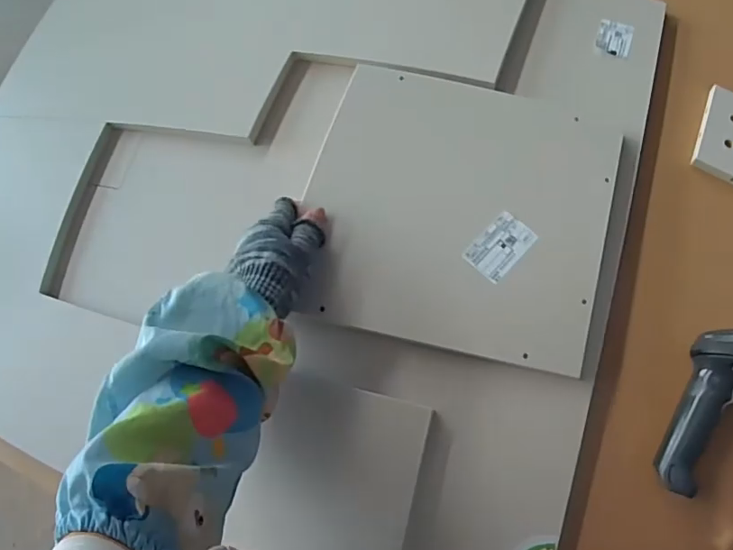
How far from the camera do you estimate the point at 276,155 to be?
0.564m

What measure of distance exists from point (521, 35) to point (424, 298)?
12.53 inches

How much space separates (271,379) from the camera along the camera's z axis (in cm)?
39.0

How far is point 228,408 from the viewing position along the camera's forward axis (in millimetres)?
360

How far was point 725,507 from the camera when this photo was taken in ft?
1.318

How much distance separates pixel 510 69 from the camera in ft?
1.808

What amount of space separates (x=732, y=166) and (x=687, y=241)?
11.3 cm

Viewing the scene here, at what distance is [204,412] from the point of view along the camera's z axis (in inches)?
13.47

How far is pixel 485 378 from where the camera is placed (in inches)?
17.87

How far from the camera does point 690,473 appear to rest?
0.396 metres

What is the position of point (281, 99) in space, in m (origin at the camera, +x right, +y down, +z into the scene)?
(-0.103, -0.190, 0.584)

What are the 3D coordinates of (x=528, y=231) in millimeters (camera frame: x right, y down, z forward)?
(142, -40, 475)

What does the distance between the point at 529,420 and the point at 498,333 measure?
0.079 meters

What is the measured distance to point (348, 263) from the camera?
0.492m

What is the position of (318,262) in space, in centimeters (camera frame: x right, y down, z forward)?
(-4.2, -1.1, 48.0)
